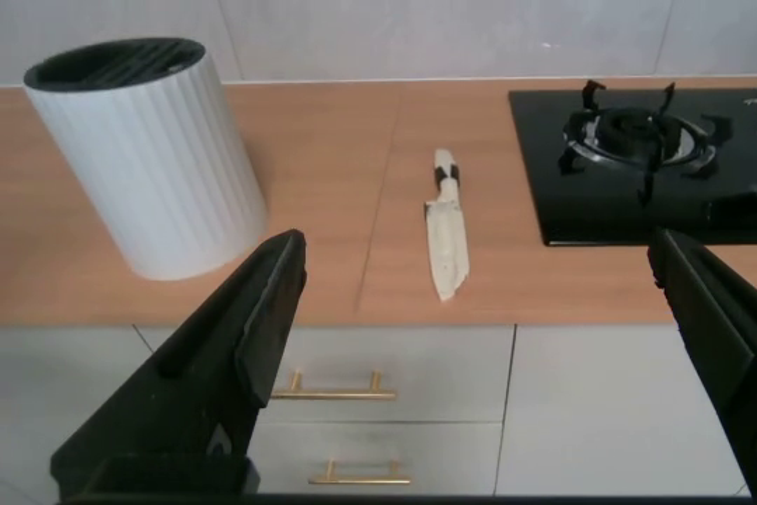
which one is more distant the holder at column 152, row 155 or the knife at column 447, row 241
knife
